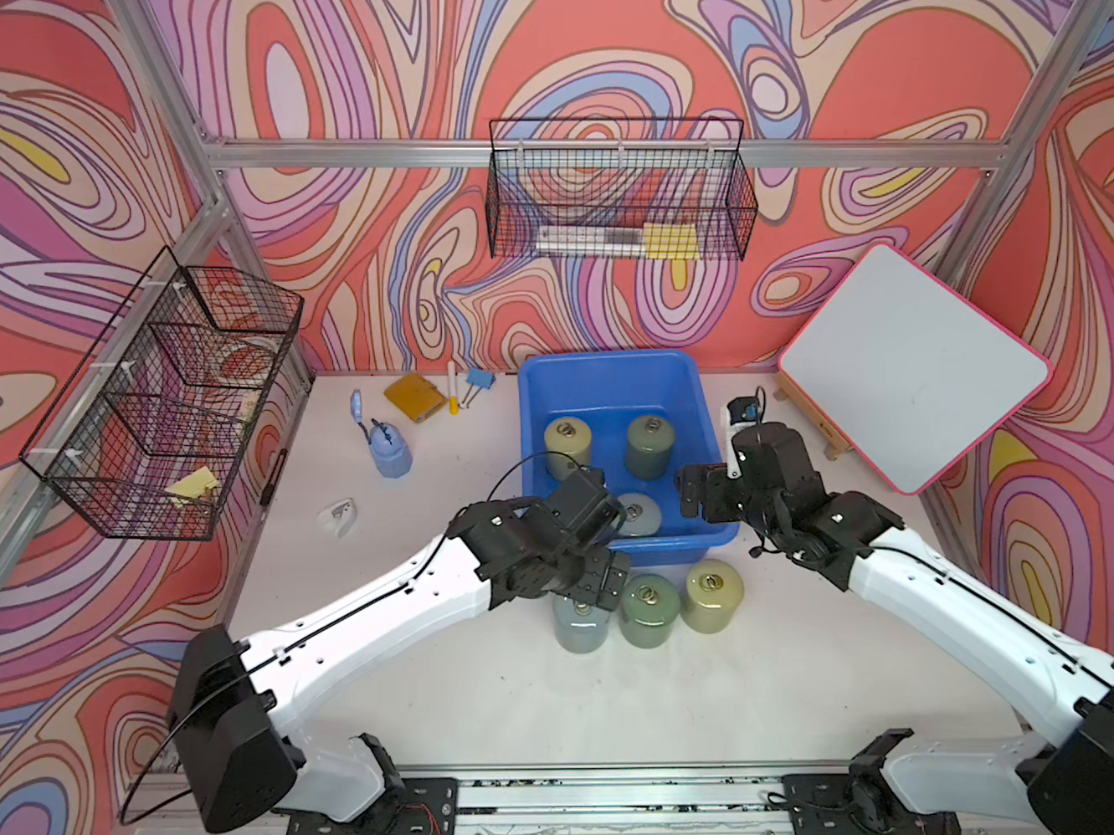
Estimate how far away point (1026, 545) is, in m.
0.899
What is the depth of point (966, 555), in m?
1.023
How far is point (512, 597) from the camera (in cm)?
53.2
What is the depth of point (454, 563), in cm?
50.1
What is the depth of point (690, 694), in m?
0.845
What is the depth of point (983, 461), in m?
0.996
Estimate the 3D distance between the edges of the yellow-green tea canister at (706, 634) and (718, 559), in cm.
11.8
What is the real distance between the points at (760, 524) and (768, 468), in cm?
7.2
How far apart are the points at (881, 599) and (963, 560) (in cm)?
62.0
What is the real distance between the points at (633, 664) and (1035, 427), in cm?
66.7
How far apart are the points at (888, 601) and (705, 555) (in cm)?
43.6
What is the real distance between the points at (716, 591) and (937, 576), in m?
0.364
